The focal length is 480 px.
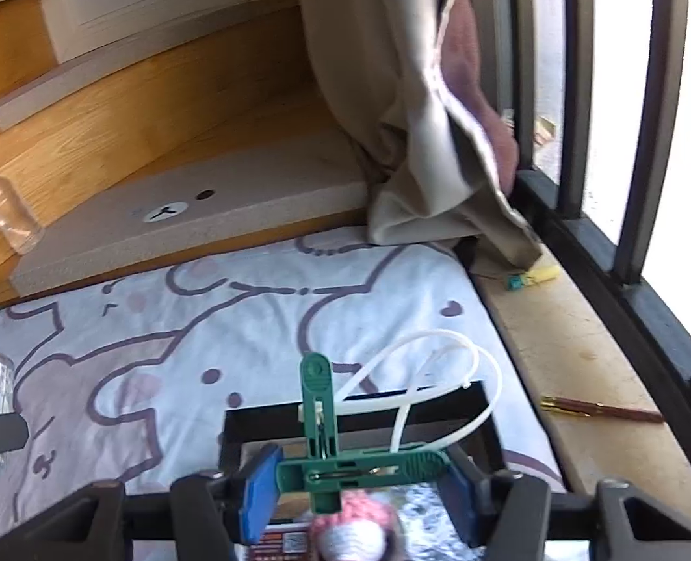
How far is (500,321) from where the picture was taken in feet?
1.816

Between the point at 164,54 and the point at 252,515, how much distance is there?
88.0 cm

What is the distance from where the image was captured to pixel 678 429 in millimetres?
317

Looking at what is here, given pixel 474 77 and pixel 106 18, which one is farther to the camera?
pixel 106 18

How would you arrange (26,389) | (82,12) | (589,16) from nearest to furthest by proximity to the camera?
(589,16), (26,389), (82,12)

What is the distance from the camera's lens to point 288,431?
1.199 feet

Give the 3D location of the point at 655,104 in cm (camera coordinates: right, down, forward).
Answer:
(23.7, -14.4, 30.3)

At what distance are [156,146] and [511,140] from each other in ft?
2.070

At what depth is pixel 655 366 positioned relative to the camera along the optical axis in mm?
350

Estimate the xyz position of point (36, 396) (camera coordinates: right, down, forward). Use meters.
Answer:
(-0.374, 0.128, 0.485)

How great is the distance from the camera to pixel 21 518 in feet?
1.156

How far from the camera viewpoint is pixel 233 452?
1.125 feet

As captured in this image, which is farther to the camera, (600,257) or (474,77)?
(474,77)

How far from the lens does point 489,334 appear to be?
48.6 cm

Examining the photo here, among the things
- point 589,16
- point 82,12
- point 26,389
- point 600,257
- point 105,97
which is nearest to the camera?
point 589,16

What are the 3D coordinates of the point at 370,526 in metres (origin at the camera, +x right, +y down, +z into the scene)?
(0.016, 0.158, 0.283)

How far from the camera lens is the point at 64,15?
0.874m

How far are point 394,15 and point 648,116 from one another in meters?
0.284

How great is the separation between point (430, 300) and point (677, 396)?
0.906ft

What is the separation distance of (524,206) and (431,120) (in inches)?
7.37

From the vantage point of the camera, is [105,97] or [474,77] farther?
[105,97]

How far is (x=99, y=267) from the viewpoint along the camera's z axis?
0.625 metres

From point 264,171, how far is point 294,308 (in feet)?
0.825
